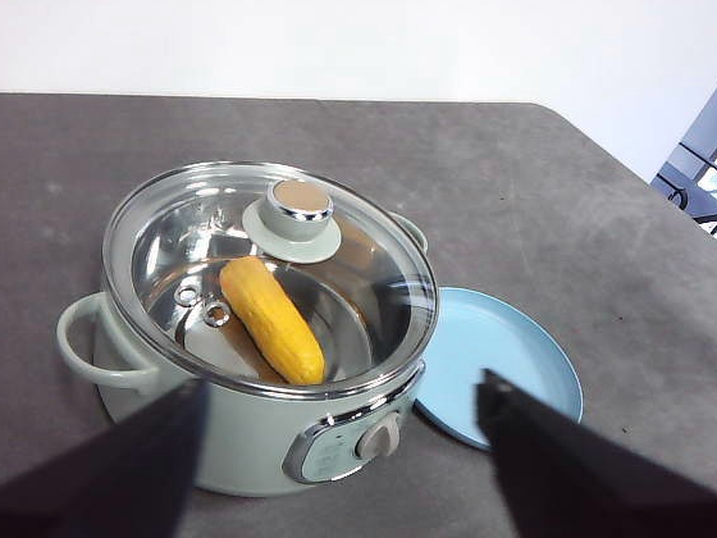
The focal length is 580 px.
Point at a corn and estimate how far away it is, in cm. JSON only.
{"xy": [269, 319], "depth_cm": 45.6}
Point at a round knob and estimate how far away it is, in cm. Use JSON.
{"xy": [293, 209], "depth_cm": 38.0}
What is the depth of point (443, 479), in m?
0.483
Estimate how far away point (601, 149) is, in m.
1.109
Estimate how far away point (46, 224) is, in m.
0.573
